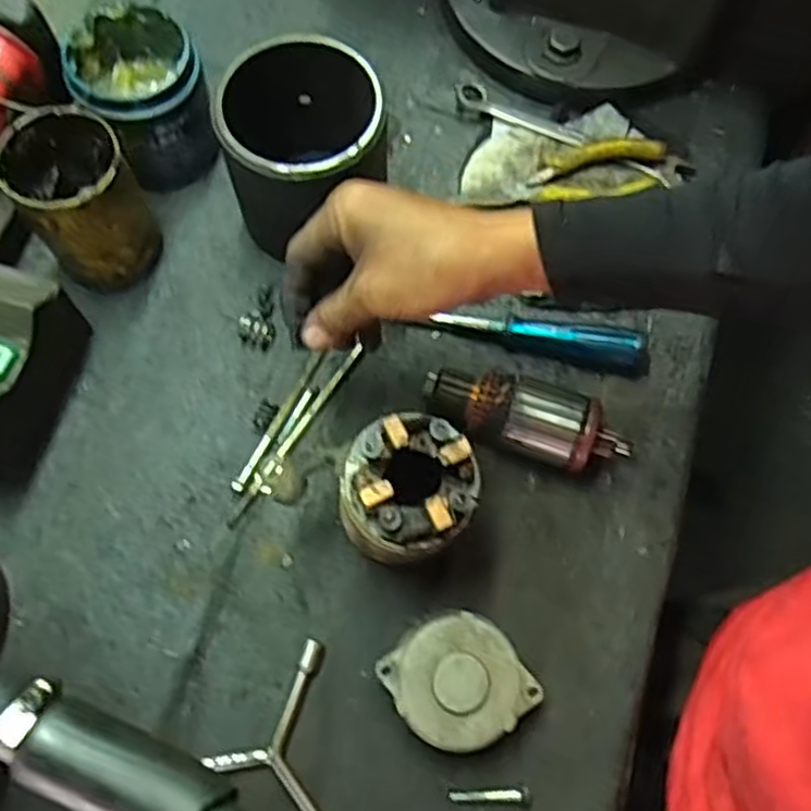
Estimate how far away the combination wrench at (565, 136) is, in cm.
61.5
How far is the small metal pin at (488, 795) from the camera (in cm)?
47.0
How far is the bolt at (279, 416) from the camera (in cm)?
53.4
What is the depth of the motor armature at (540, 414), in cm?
52.6
